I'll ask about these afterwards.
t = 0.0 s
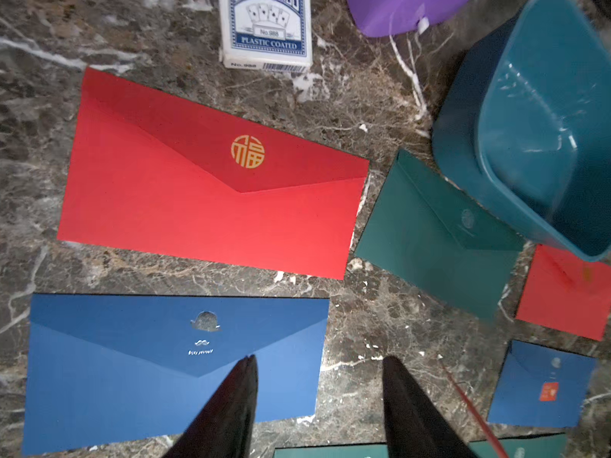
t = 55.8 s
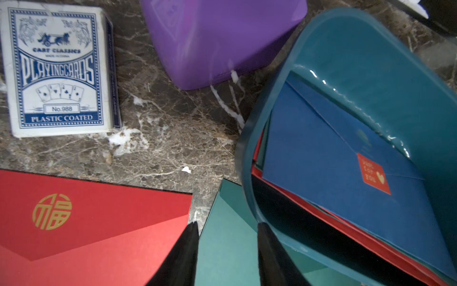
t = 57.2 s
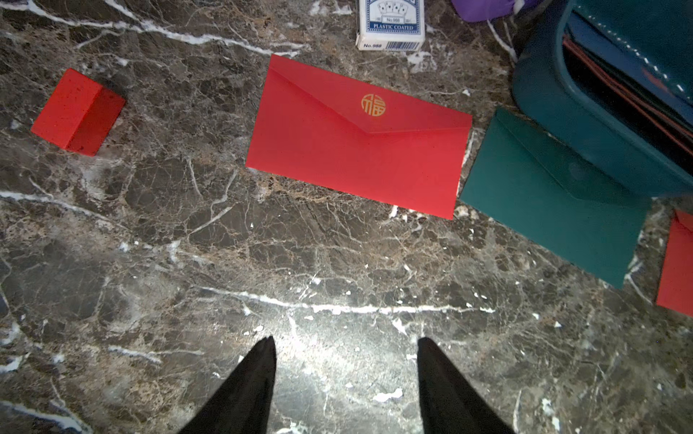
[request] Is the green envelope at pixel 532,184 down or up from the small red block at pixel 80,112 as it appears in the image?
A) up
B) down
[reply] B)
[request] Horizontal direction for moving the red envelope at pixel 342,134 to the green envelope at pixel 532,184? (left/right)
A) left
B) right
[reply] B)
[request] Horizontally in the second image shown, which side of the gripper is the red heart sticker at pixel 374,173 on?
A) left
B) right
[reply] B)
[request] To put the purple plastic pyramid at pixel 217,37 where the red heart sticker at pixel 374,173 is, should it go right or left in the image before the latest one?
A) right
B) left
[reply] A)
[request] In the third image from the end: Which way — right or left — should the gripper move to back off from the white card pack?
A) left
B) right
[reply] B)
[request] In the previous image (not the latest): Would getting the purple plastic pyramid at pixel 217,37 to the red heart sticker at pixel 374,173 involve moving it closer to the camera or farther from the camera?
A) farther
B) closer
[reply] A)
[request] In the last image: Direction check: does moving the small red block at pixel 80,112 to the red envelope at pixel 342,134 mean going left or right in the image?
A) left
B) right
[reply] B)
